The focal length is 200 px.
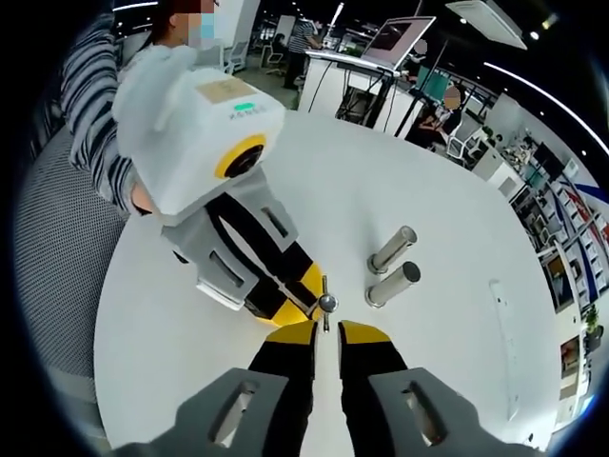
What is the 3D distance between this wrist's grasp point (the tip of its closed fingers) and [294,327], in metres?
0.035

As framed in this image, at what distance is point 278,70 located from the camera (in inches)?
130.75

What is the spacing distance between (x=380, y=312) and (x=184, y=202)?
195 millimetres

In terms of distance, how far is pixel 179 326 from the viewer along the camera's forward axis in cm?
13.3

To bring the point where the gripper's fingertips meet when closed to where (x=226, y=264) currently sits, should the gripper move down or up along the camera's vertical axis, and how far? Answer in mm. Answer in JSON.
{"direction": "up", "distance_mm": 44}

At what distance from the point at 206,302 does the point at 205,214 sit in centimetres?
9.4

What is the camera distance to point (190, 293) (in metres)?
0.153

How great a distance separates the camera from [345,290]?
0.644 feet

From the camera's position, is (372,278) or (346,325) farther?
(372,278)

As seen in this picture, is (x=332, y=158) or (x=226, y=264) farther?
(x=332, y=158)

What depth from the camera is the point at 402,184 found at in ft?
1.143

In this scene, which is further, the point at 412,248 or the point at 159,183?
the point at 412,248

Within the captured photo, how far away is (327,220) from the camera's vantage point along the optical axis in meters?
0.245

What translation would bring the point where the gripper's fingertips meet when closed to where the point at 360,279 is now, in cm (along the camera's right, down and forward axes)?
(4.2, -1.2, 8.3)

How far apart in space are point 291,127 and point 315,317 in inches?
14.60

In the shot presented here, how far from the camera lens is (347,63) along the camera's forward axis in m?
0.378

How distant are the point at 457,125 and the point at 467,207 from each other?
2059mm

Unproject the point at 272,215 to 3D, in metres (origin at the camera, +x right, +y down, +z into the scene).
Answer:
(-0.031, -0.012, 0.140)

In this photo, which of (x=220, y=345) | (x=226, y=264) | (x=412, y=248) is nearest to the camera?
(x=226, y=264)

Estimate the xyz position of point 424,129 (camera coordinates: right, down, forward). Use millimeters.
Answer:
(1210, -1156, 1812)

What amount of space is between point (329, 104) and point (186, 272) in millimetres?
2103

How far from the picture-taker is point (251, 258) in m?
0.192

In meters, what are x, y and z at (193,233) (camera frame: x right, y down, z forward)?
(-0.070, 0.000, 0.099)

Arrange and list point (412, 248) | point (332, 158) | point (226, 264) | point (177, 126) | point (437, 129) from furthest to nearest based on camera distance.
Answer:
point (437, 129) > point (332, 158) > point (412, 248) > point (226, 264) > point (177, 126)

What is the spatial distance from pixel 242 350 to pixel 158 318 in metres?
0.085

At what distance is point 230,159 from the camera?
6.9 centimetres

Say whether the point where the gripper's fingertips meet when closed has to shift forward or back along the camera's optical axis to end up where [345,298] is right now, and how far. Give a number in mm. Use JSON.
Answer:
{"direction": "forward", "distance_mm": 66}
